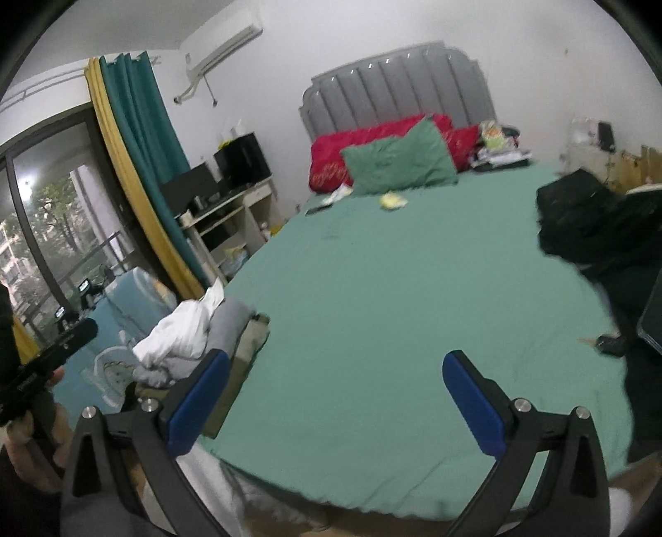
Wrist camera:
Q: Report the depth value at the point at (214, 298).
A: Approximately 60.8 centimeters.
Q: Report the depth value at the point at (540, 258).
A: Approximately 49.2 centimeters.
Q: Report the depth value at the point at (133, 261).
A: Approximately 244.7 centimeters.
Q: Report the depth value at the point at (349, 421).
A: Approximately 38.3 centimeters.
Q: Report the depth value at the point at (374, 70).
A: Approximately 143.0 centimeters.
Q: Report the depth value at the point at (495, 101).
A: Approximately 132.4 centimeters.
